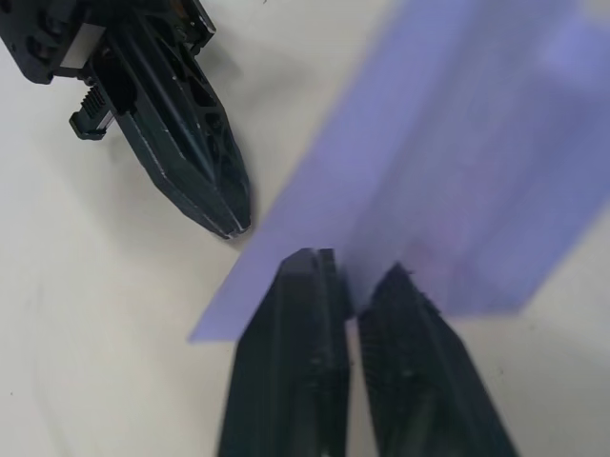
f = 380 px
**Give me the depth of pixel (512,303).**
Looks like 10.7 cm.

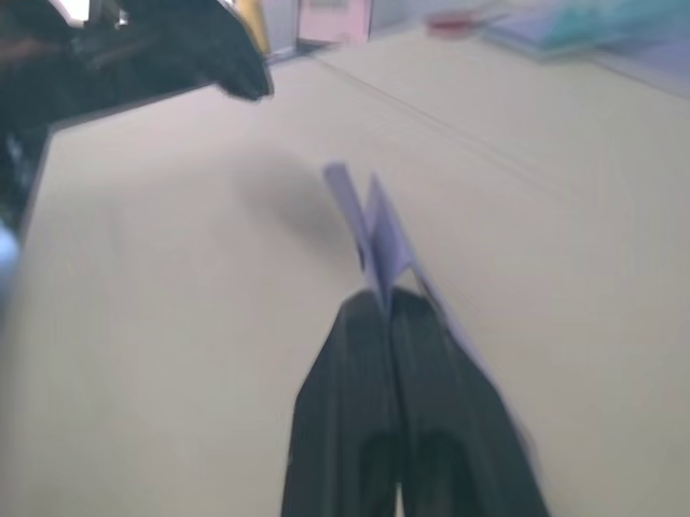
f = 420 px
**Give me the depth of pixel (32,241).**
Looks like 31.2 cm.

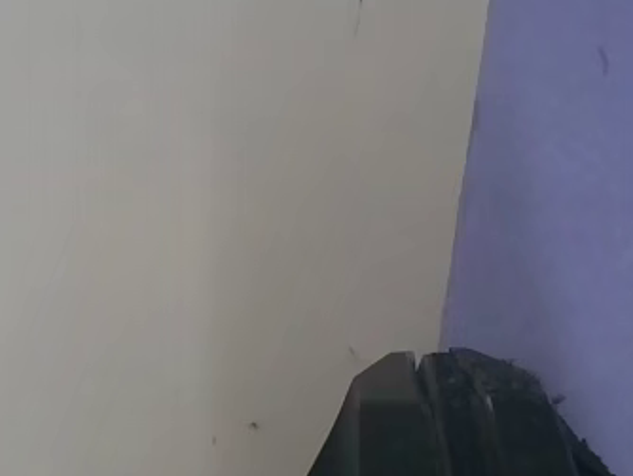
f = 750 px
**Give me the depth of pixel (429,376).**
Looks like 7.5 cm.

